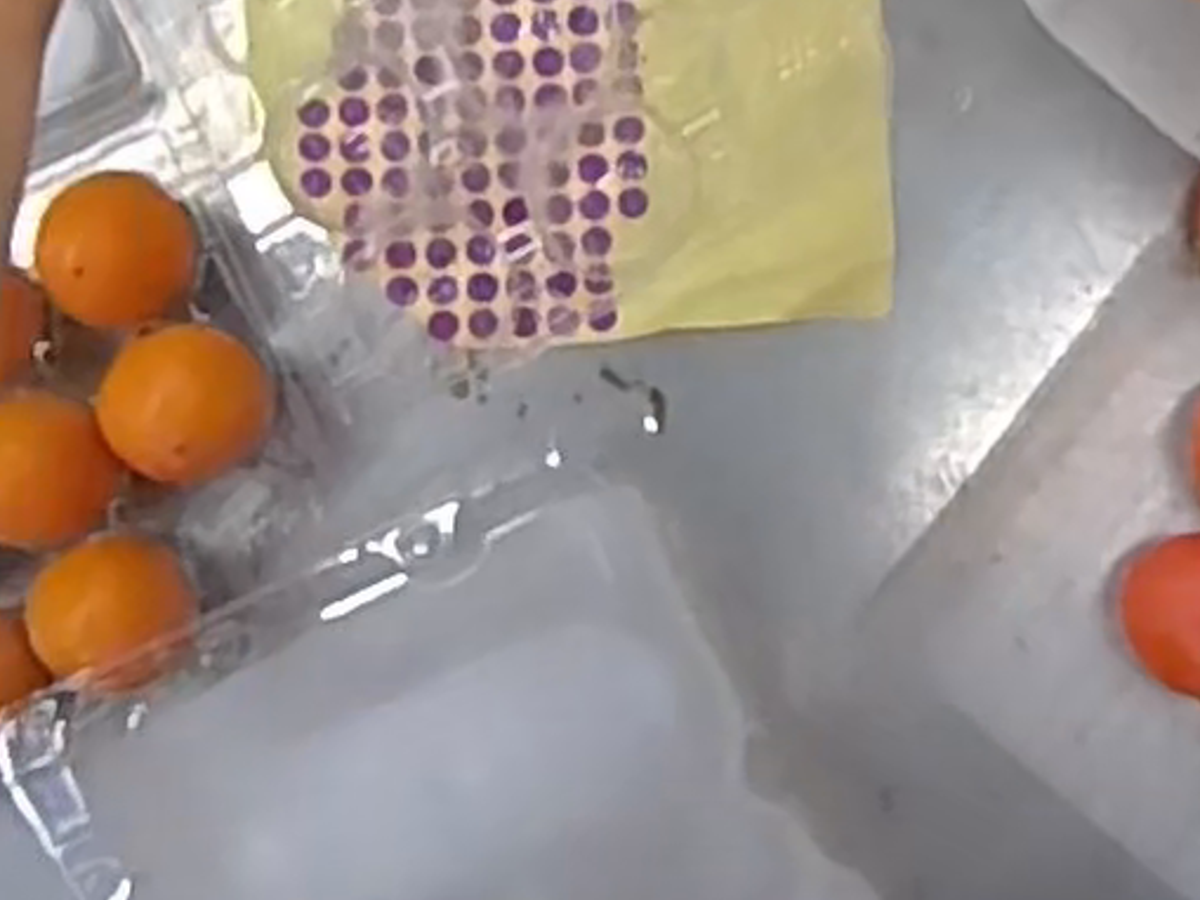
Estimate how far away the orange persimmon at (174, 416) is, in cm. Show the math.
Endpoints: (93, 406), (276, 406)
Actual span ≈ 5.2 cm
Span in pixels = 276 - 93 = 183 px
Focal length ≈ 1640 px
Distance = focal length * actual span / span in pixels = 1640 * 5.2 / 183 = 46.6 cm
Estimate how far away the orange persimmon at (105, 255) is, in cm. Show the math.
Endpoints: (32, 254), (200, 254)
Actual span ≈ 4.7 cm
Span in pixels = 200 - 32 = 168 px
Distance = focal length * actual span / span in pixels = 1640 * 4.7 / 168 = 45.9 cm
